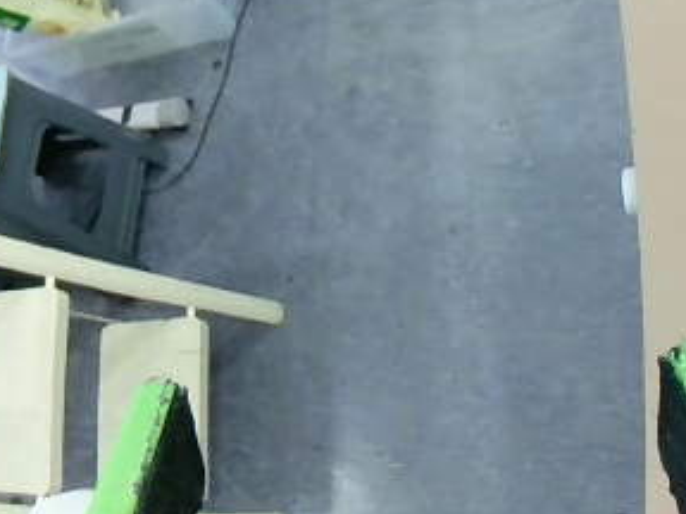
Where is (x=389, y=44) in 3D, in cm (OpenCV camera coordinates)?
(8.7, -40.3, 160.0)

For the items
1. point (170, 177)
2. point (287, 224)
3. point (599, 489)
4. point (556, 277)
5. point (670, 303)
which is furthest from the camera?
point (170, 177)

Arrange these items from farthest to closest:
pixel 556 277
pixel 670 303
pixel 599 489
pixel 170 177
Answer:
pixel 170 177, pixel 556 277, pixel 599 489, pixel 670 303

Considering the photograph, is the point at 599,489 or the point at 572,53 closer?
the point at 599,489

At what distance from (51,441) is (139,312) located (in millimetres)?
409

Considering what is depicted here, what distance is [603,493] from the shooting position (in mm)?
1246

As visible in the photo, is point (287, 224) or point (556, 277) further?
point (287, 224)

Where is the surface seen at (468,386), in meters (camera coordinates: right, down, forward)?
(0.199, 0.211, 1.373)

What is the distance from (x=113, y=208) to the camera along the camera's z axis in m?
1.605

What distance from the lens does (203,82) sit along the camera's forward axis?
1.757 meters

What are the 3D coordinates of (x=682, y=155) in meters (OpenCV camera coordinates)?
(0.189, -0.054, 0.453)

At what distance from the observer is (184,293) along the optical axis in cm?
138.5

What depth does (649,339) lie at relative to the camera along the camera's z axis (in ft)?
1.438

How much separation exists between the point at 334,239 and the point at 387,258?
108 millimetres

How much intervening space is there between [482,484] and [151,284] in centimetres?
60.6

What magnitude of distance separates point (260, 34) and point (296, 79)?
0.497 feet

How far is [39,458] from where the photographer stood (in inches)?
45.64

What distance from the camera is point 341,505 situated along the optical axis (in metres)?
1.403

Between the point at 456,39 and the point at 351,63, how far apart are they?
8.26 inches

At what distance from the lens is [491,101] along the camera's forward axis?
1485mm

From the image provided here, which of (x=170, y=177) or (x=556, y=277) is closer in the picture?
(x=556, y=277)

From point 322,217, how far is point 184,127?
15.51 inches

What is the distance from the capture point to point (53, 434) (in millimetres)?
1172
